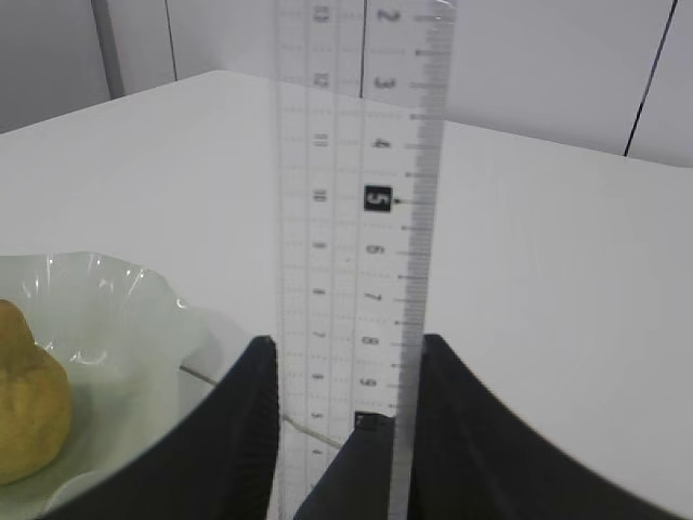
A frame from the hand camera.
further back: the spot at (416,109) or the spot at (182,88) = spot at (182,88)
estimated 3D distance, the spot at (236,237) to the upright ruler at (357,217) (cm) = 40.1
the spot at (237,271) distance from viewpoint (cm) = 44.3
lens-to-upright ruler at (357,217) distance (cm) = 10.2
